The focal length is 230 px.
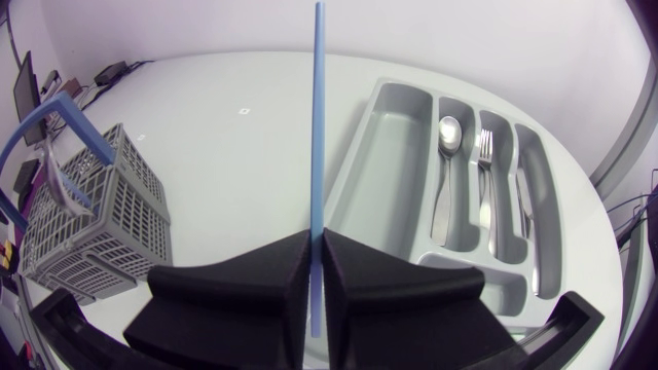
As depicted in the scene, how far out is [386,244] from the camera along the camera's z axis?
0.733 ft

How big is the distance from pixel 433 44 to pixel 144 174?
582 millimetres

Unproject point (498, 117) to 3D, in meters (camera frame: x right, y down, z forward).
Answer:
(0.266, -0.083, 0.267)

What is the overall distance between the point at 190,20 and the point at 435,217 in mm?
815

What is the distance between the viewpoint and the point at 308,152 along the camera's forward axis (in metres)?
0.311

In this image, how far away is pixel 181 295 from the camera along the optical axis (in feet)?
0.124

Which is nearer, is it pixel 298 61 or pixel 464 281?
pixel 464 281

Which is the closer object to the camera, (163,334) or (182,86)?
(163,334)

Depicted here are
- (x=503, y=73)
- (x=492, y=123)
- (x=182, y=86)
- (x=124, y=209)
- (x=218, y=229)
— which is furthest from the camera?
(x=182, y=86)

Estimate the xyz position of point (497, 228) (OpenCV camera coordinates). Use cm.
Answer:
(21.3, 6.6, 21.5)

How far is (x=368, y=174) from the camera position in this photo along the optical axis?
11.06 inches

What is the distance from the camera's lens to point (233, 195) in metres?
0.274

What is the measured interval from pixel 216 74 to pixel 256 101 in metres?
0.204

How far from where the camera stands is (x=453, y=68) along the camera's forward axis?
17.42 inches

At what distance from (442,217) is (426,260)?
81 mm

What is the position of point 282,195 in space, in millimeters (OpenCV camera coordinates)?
(-44, 26, 271)

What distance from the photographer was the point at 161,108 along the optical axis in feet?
1.424

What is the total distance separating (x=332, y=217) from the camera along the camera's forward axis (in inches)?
7.94

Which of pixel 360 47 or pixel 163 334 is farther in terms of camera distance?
pixel 360 47

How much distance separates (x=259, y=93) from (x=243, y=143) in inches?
5.52

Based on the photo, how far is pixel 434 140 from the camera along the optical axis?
239 millimetres

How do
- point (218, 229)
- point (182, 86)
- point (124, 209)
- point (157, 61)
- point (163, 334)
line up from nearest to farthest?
point (163, 334) → point (124, 209) → point (218, 229) → point (182, 86) → point (157, 61)
